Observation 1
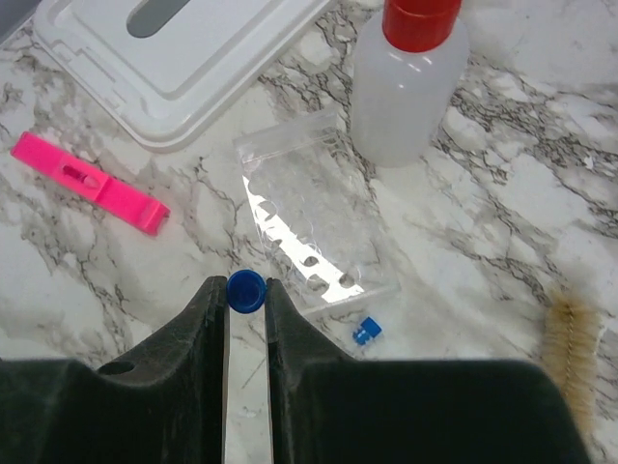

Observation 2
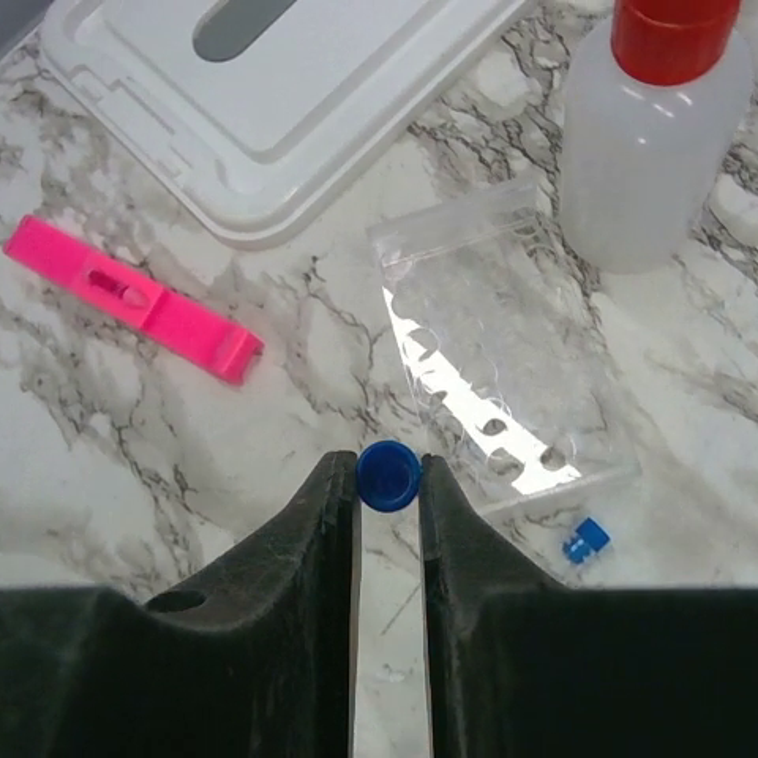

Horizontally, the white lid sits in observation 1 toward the left.
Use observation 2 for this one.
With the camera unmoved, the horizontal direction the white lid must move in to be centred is right.
